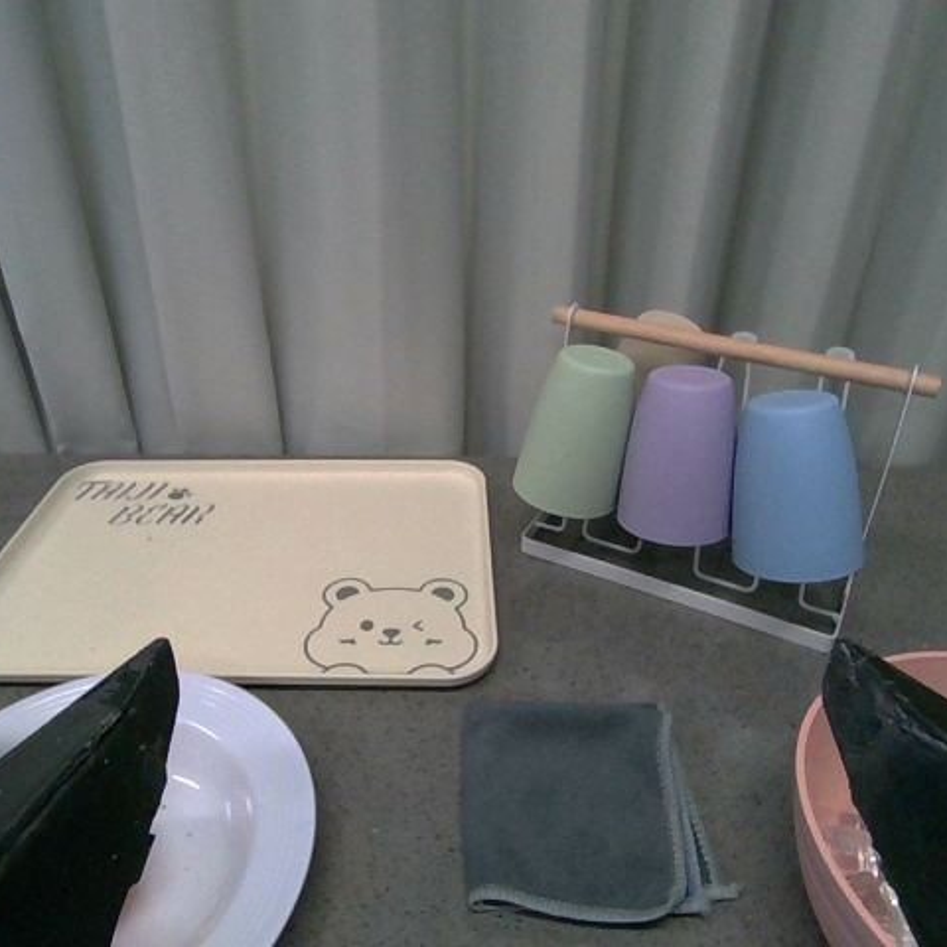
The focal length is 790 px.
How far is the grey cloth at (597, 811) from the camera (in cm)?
41.0
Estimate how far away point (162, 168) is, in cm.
61.0
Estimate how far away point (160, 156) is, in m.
0.605
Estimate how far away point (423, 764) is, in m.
0.447
